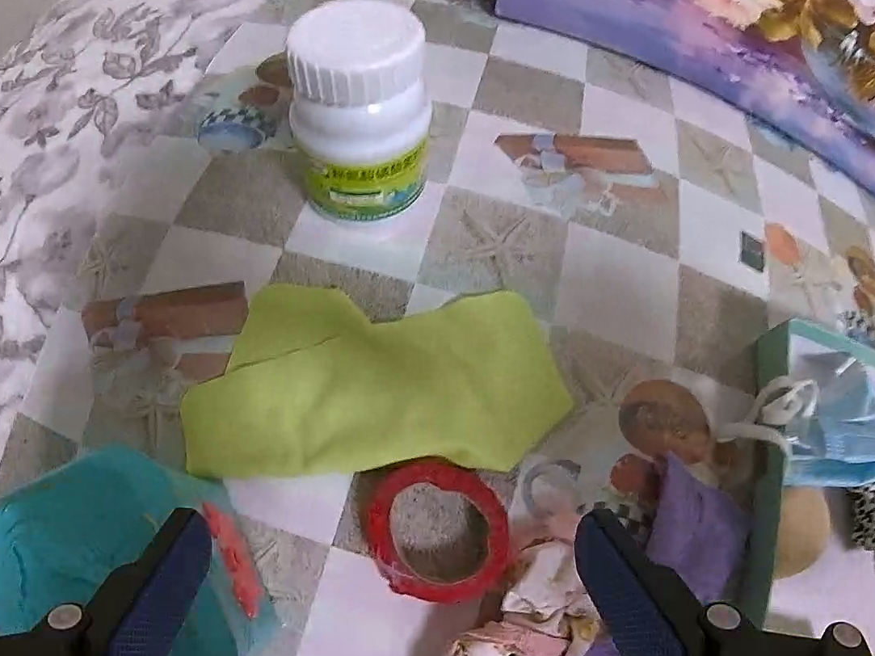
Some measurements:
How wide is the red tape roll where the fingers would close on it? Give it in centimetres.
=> 5.6 centimetres
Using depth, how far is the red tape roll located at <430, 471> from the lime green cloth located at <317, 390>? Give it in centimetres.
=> 5.9 centimetres
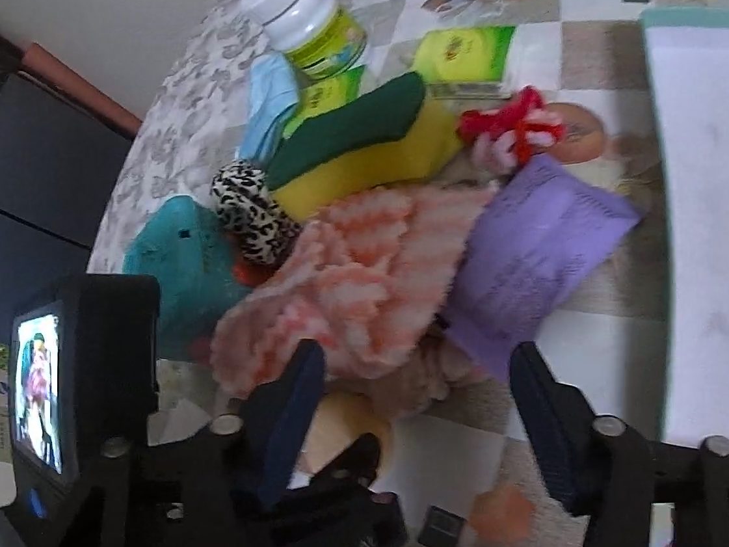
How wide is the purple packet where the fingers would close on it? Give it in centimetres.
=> 4.8 centimetres
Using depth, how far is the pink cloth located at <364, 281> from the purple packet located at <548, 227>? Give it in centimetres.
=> 7.8 centimetres
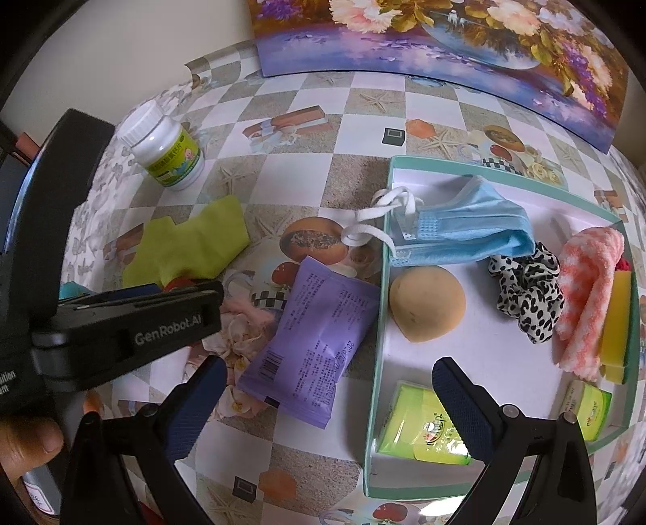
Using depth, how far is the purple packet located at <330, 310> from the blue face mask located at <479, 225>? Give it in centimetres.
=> 10.3 centimetres
